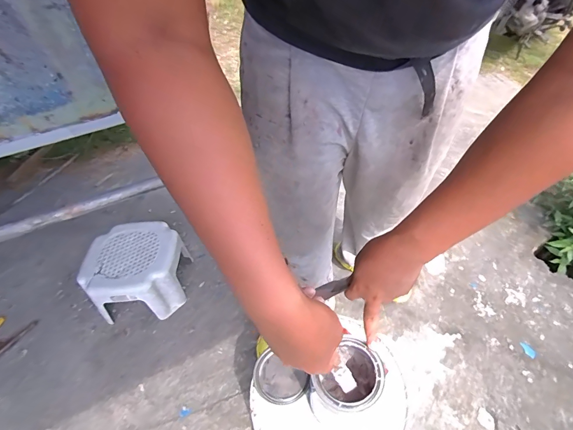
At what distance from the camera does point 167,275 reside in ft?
3.300

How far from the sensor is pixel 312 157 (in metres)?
0.524

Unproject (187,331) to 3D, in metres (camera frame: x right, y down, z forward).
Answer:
(-0.297, 0.355, 1.030)

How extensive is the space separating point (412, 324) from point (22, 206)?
65.71 inches

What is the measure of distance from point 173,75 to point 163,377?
918 millimetres

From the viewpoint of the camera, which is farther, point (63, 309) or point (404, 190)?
point (63, 309)

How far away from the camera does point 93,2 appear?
0.214m

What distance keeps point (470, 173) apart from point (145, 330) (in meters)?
1.030

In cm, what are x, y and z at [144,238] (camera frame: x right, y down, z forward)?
(-44.9, 7.4, 108.6)

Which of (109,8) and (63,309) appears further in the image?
(63,309)

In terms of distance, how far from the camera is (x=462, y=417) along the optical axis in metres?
0.820

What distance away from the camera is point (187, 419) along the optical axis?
856 millimetres

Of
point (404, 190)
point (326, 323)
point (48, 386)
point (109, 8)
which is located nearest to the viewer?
point (109, 8)

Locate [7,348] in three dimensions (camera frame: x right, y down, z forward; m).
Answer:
(-0.810, 0.389, 1.023)

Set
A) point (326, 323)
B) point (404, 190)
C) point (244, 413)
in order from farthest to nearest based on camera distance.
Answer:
point (244, 413) > point (404, 190) > point (326, 323)

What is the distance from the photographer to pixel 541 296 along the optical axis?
3.412 feet

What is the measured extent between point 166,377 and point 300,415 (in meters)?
0.551

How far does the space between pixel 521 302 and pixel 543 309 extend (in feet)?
0.205

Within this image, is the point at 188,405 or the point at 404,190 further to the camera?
the point at 188,405

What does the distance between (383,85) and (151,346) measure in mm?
957

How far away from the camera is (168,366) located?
955mm

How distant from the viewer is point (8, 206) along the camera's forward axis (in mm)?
1504

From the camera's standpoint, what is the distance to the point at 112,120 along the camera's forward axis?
0.674 metres
